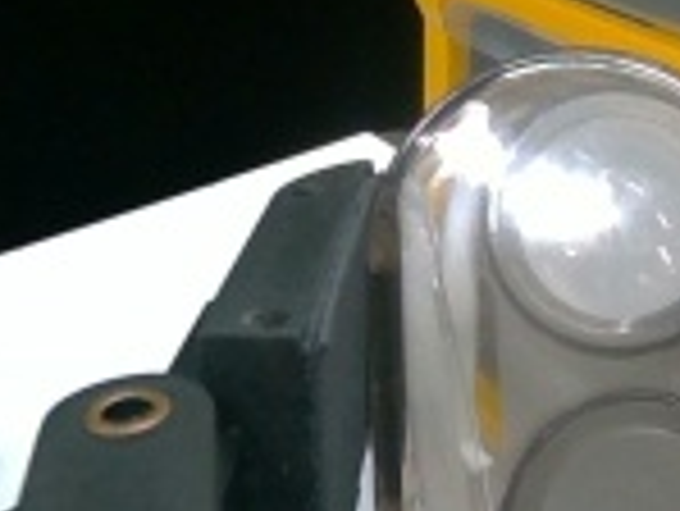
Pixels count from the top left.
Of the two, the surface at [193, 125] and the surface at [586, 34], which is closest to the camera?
surface at [586, 34]
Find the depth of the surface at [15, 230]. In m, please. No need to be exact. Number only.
1.4
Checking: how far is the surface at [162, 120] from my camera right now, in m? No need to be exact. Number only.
1.4
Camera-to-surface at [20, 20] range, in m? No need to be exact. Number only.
1.2
